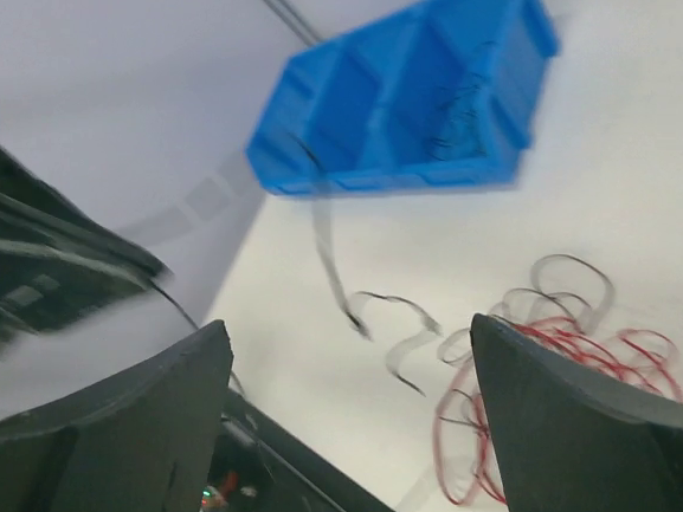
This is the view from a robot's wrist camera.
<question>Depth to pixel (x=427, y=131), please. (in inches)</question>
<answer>approx. 24.5 inches</answer>
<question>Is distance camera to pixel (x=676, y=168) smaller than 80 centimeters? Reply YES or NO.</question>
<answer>YES</answer>
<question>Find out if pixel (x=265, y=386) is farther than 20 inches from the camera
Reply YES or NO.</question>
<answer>YES</answer>
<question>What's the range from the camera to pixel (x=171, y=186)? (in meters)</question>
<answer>approx. 0.851 meters</answer>
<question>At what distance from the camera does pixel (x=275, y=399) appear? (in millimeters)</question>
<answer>approx. 633 millimeters</answer>
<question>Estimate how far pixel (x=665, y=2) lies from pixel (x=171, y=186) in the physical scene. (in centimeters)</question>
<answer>approx. 76.7 centimeters</answer>
